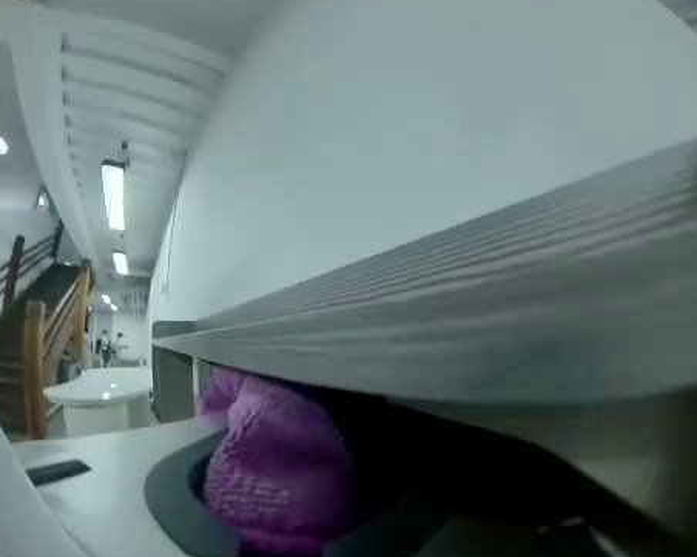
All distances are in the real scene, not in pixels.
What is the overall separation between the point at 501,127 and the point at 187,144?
2.174 m

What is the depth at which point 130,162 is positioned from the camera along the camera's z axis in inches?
54.38

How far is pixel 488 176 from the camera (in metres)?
0.140

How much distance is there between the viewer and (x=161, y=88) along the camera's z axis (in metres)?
0.948

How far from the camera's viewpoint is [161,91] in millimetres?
967

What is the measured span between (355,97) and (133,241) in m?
3.904

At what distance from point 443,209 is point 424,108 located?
9.4cm

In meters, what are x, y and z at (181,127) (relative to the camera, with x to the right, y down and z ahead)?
(-1.222, -1.170, 1.287)

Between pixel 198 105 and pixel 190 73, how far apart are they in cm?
25.7

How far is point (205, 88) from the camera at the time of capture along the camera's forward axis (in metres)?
1.079

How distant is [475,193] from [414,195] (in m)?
0.047

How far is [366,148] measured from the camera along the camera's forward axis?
0.214 m

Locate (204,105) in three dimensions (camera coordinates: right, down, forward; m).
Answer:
(-0.957, -1.226, 1.195)

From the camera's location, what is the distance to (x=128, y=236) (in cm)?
237.3

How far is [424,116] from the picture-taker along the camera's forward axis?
6.78 inches

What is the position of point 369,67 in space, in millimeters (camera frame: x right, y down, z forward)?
(33, -242, 216)

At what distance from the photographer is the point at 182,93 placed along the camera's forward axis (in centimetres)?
104.6

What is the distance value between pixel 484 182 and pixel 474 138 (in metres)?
0.036
